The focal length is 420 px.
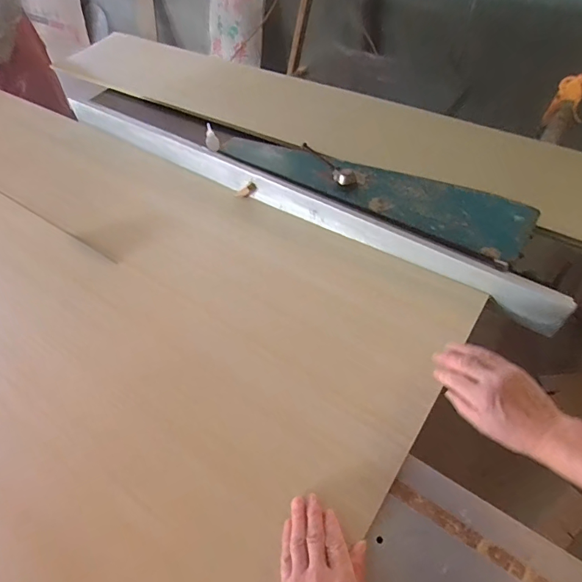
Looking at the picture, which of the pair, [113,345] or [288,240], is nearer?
[113,345]

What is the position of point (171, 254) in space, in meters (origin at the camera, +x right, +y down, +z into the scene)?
(-0.218, -0.067, 0.781)

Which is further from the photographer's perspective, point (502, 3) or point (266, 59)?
point (266, 59)

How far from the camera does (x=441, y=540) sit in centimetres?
48.1

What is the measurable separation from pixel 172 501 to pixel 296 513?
151 millimetres

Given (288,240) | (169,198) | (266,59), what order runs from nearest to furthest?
(288,240)
(169,198)
(266,59)

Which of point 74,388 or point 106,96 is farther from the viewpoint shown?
point 106,96

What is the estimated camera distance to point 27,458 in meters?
0.550

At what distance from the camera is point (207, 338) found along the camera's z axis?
68.3 cm

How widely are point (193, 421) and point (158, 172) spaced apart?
0.569 meters

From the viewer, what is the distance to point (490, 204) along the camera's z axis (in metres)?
0.718

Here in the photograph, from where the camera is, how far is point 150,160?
0.956m

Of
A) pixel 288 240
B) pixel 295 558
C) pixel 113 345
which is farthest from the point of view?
pixel 288 240

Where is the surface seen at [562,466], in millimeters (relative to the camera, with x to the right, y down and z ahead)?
(273, 176, 421)

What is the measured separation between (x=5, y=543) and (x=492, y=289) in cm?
69.7

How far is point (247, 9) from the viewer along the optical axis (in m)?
2.129

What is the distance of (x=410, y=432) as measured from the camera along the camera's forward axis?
21.44 inches

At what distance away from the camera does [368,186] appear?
0.777 meters

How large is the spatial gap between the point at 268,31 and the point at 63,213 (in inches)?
69.84

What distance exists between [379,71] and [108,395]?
1058mm

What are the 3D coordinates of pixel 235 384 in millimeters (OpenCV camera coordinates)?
(-82, 138, 633)

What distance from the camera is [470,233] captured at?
0.691 m

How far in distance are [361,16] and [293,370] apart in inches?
74.93
